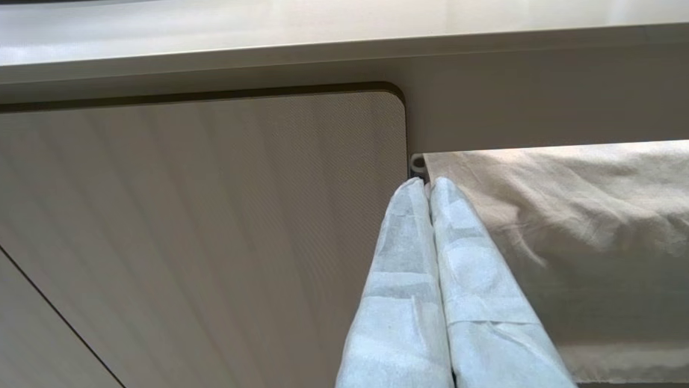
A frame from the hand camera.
In this photo, of the spot at (574, 66) and the spot at (208, 346), the one closer to the camera is the spot at (574, 66).
The cabinet door at (155, 267) has a depth from the camera of 51.9 cm.
From the cabinet door at (155, 267) to the spot at (208, 346) it is 15.0 cm.
The distance from the camera to the spot at (419, 111) is 39.8 cm.
